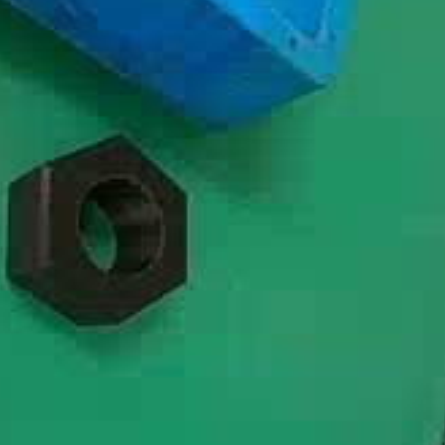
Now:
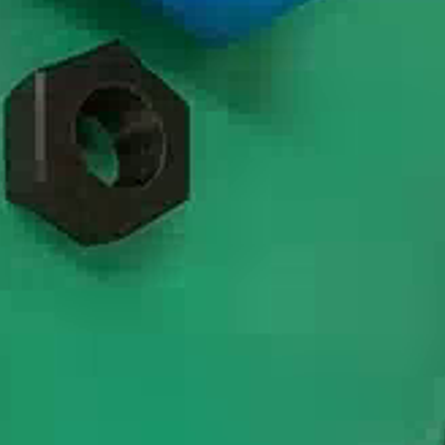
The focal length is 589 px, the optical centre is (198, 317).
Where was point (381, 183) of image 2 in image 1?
[368, 258]
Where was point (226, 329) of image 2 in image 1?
[218, 404]
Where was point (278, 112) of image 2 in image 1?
[270, 192]
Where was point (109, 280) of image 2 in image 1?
[105, 358]
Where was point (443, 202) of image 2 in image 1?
[428, 275]
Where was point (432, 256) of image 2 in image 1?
[418, 327]
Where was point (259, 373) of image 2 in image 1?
out of view
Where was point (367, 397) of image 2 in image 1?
out of view
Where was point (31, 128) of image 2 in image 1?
[35, 218]
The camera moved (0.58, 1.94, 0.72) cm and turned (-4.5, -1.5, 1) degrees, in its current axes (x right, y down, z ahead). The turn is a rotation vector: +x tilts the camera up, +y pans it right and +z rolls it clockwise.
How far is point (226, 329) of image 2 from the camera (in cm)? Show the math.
In image 1: (218, 404)
Lens distortion: small
With the camera's turn undone = (218, 404) rotated by (4.5, 1.5, -1) degrees = (234, 357)
Parallax in y = 357 − 329 = 28 px
Pixels from centre = 357 − 317 = 40 px
Depth = (focal length × move down − pixels from centre × move ahead) / parallax = (589 × 1.94 − 40 × 0.72) / 28 = (1142.66 − 28.8) / 28 = 1113.86 / 28 = 39.8 cm
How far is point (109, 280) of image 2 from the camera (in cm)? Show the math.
In image 1: (105, 358)
Lens distortion: small
With the camera's turn undone = (105, 358) rotated by (4.5, 1.5, -1) degrees = (121, 313)
Parallax in y = 313 − 280 = 33 px
Pixels from centre = 313 − 317 = -4 px
Depth = (focal length × move down − pixels from centre × move ahead) / parallax = (589 × 1.94 − (-4) × 0.72) / 33 = (1142.66 − (-2.88)) / 33 = 1145.54 / 33 = 34.7 cm
